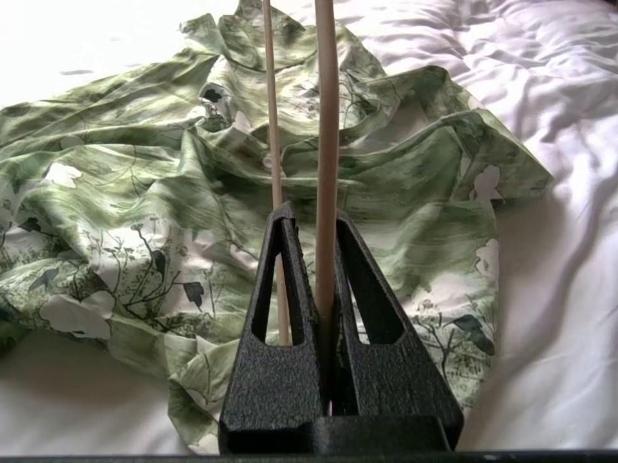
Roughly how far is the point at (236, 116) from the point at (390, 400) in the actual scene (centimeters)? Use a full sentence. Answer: Between the point at (236, 116) and the point at (390, 400), the distance is 39.5 centimetres.
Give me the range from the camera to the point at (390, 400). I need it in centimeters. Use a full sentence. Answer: From where the picture was taken, the point at (390, 400) is about 7.2 centimetres away.
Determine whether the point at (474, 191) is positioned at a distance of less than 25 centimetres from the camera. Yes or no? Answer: No.
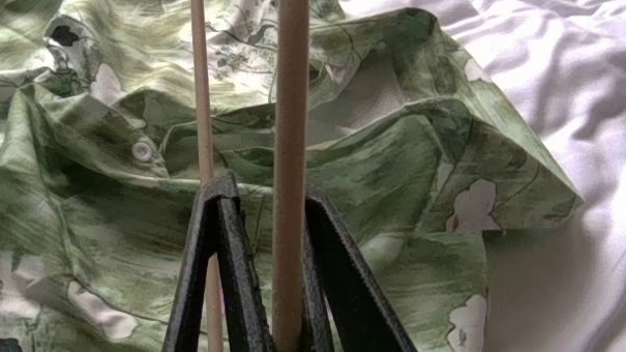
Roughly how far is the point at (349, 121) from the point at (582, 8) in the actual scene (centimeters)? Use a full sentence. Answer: Between the point at (349, 121) and the point at (582, 8), the distance is 25.8 centimetres.
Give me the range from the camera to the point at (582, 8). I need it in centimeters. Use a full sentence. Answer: From where the picture was taken, the point at (582, 8) is about 60.4 centimetres away.
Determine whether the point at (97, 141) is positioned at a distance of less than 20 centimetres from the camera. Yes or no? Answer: No.
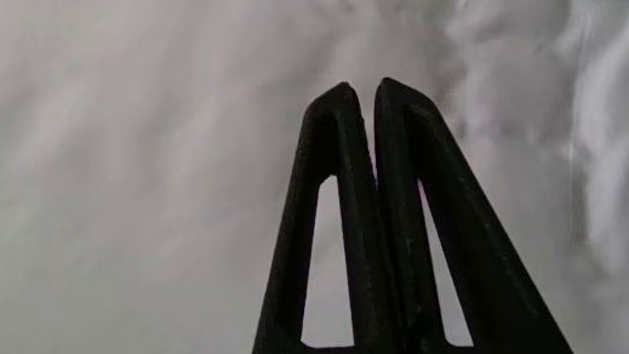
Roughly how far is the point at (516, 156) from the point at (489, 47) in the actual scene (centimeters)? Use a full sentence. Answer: Between the point at (516, 156) and the point at (489, 47), the distance is 7.0 centimetres.
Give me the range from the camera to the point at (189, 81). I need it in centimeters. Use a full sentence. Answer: From where the picture was taken, the point at (189, 81) is about 35.7 centimetres away.
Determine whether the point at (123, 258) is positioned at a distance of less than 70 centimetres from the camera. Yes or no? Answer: Yes.
